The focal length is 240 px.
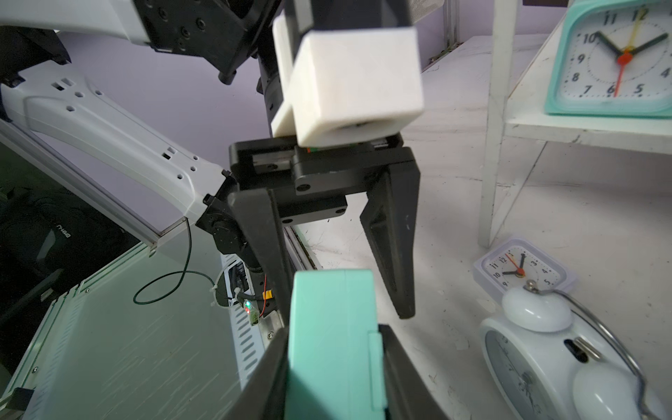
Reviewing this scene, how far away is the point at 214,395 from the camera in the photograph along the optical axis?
0.295 metres

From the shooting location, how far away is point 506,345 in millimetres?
191

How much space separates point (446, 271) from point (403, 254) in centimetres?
19.8

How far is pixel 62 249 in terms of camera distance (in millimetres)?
1066

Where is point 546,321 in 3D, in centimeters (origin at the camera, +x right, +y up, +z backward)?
(13.6, -6.9, -14.9)

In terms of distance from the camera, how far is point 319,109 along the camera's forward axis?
6.3 cm

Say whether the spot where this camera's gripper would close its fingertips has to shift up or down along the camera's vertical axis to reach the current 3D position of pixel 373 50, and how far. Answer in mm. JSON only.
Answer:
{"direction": "up", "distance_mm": 87}

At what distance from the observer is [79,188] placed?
487mm

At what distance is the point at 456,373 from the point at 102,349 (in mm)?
578

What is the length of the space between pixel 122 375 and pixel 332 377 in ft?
1.597

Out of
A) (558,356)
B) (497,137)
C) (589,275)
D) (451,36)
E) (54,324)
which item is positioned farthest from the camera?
(451,36)

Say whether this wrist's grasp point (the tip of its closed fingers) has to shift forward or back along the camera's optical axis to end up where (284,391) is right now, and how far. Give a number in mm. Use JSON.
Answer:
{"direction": "back", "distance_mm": 21}

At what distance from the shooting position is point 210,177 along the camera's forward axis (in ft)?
0.991

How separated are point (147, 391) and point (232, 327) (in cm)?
13.8

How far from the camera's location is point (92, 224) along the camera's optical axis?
1181 millimetres

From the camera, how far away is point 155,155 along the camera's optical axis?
0.899 feet

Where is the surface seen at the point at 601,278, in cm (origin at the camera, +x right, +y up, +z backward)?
(26.4, -6.7, -23.0)

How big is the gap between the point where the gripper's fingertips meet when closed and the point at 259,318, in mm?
270

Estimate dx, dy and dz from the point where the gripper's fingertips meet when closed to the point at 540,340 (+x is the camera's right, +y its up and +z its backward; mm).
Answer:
(133, -30, -55)

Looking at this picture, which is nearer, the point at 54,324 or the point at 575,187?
the point at 575,187

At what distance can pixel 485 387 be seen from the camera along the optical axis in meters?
0.212

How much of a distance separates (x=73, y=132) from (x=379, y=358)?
35.6 cm

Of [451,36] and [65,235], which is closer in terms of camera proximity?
[451,36]

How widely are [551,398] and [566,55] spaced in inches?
7.48

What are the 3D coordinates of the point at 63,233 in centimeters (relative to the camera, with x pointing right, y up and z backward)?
(-125.3, -12.5, -109.6)

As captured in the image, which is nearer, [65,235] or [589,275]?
[589,275]

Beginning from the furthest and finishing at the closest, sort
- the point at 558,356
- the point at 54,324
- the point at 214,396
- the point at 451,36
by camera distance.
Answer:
the point at 451,36, the point at 54,324, the point at 214,396, the point at 558,356
